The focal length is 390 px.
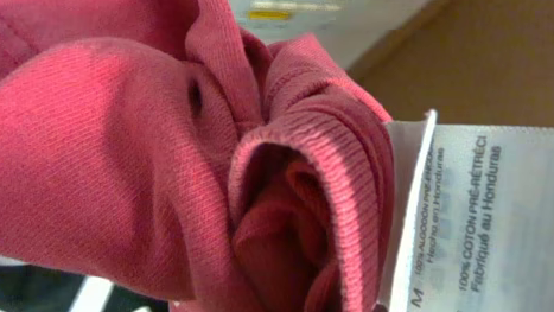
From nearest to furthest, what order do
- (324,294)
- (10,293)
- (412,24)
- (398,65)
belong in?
(324,294)
(10,293)
(412,24)
(398,65)

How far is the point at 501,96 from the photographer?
0.353 meters

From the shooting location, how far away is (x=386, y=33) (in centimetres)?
42.4

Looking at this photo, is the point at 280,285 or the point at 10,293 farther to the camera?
the point at 10,293

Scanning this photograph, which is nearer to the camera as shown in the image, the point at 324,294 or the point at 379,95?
the point at 324,294

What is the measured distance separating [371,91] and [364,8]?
0.154 meters

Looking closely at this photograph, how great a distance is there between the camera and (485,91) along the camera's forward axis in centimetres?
36.6

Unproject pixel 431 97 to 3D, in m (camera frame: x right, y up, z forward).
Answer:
(0.174, 0.065, 0.419)

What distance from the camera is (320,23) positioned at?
0.353m

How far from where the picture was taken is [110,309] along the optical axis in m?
0.235

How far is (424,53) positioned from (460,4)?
2.52 inches

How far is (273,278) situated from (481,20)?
0.377m

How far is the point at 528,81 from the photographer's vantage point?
1.083ft

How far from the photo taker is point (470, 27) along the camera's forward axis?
14.44 inches

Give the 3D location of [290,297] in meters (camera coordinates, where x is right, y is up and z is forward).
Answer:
(0.003, -0.028, 0.076)

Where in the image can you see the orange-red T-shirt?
(106, 150)

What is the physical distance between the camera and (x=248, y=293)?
7.9 cm
